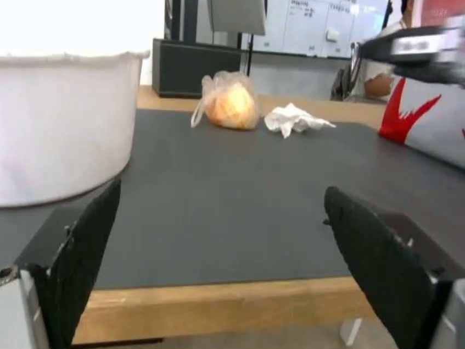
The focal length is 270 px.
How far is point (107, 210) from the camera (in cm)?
11.2
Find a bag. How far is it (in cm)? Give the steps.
Position in the image: (229, 102)
Opposite edges: (201, 98), (258, 101)
Size in the image = √((258 − 201)² + (101 − 98)²) = 57 px
Actual size ≈ 9.9 cm
Distance from the camera = focal length × actual size / size in the image = 270 × 9.9 / 57 = 46.9 cm
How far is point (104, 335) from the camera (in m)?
0.151
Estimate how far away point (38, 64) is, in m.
0.162
